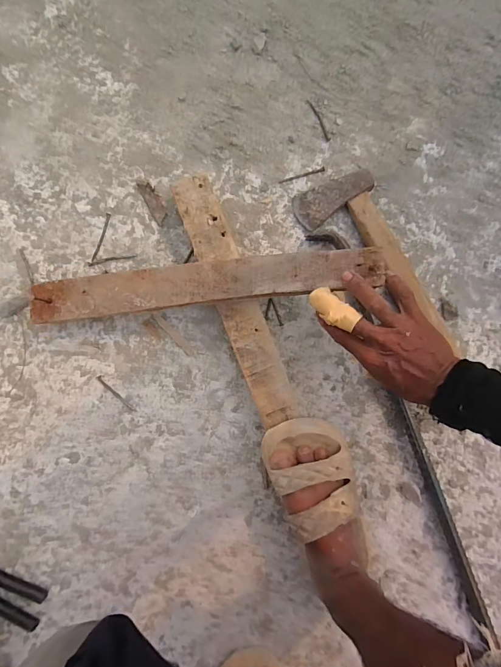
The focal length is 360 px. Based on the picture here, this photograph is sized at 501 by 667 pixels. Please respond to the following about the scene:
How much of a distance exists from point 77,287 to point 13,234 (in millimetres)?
151

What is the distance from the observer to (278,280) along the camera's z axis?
441mm

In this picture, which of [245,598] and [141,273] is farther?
[245,598]

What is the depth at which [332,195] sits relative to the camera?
1.699 feet

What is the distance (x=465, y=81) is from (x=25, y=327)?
0.76 m

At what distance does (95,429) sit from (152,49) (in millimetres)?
573

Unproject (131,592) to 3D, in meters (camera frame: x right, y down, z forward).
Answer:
(-0.167, 0.364, 0.500)

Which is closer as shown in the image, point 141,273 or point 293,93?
point 141,273

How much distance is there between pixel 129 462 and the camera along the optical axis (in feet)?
1.68

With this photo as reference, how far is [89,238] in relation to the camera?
0.52m

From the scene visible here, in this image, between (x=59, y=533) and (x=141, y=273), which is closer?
(x=141, y=273)

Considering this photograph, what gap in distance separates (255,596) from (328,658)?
0.14m

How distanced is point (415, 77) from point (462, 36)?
0.326ft

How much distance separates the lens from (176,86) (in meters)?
0.54

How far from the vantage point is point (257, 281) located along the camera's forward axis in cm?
44.5

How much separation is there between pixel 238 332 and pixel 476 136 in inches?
18.62

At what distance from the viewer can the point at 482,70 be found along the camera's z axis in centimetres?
55.3

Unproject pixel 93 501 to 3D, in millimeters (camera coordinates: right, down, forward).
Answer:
(-223, 240, 507)

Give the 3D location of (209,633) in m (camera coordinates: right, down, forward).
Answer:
(-0.058, 0.423, 0.501)

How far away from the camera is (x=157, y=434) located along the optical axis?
512mm

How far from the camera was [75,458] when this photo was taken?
50.8 centimetres
